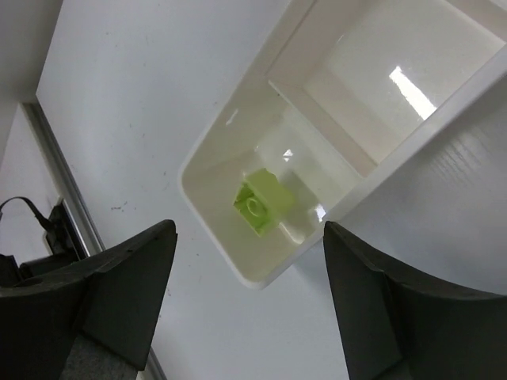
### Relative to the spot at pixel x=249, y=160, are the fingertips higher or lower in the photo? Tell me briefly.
In the photo, the fingertips appear lower than the spot at pixel x=249, y=160.

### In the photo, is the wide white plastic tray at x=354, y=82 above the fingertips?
Yes.

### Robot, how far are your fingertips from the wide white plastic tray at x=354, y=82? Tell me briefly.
It measures 11.4cm.

